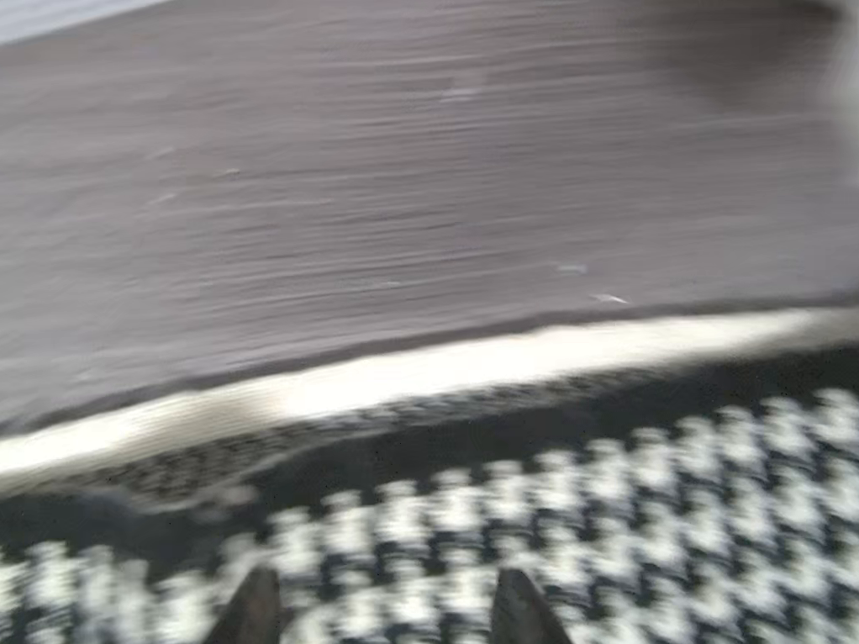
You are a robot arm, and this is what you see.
The straight-line distance between the gripper tips and the cloth near (756,551) is 0.17 m.
